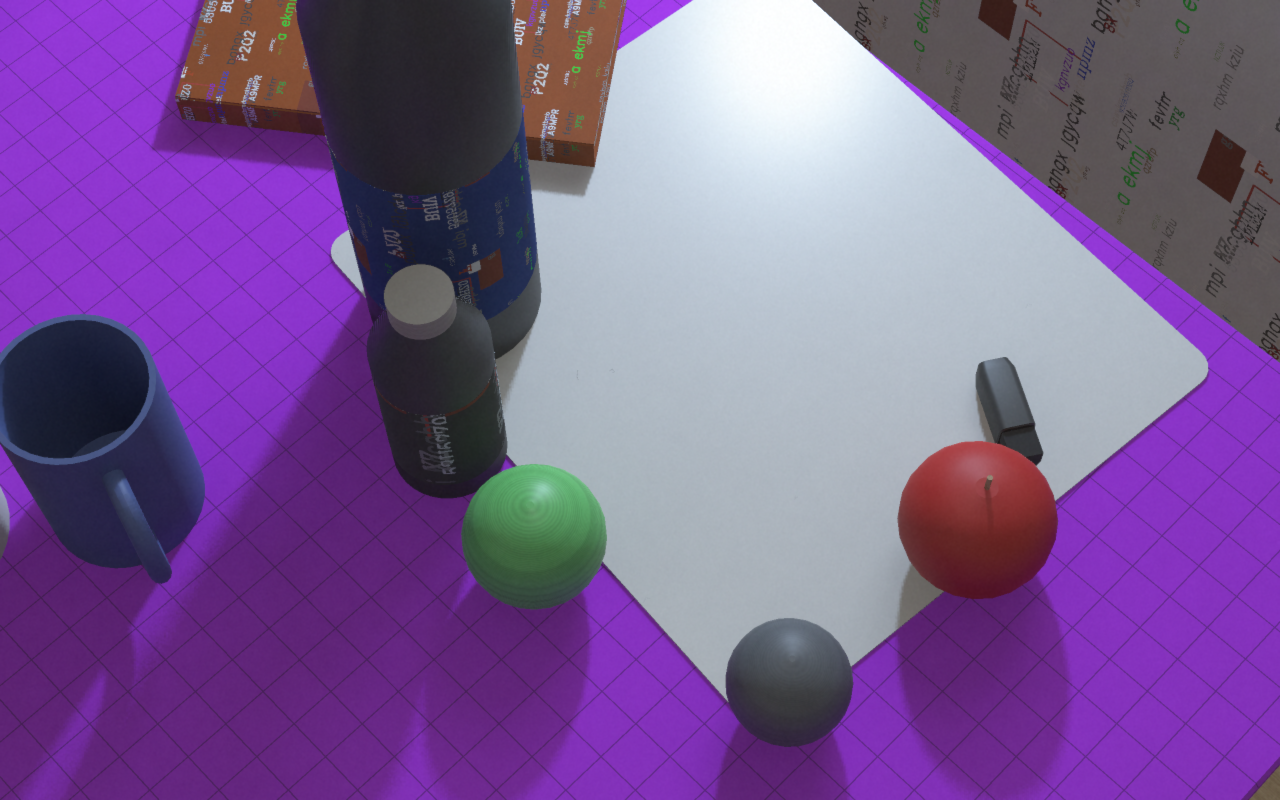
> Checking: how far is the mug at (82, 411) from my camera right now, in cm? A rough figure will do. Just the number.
100
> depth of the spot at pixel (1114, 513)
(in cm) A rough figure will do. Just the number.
100
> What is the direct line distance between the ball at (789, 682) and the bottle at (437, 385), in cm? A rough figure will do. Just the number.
20
